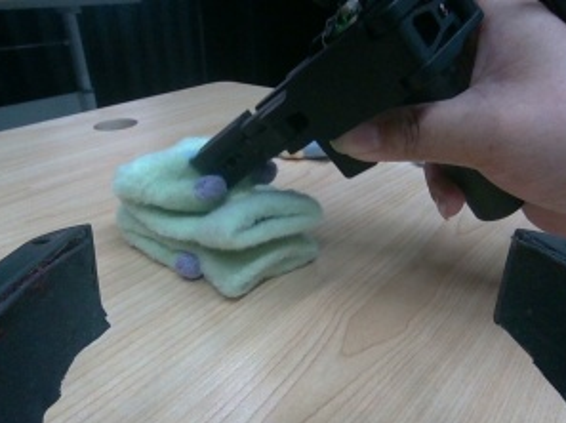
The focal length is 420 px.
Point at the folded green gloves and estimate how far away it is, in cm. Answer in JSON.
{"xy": [223, 223], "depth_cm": 19.3}
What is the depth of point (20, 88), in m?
1.603
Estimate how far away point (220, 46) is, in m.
1.659
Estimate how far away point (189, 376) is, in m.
0.165
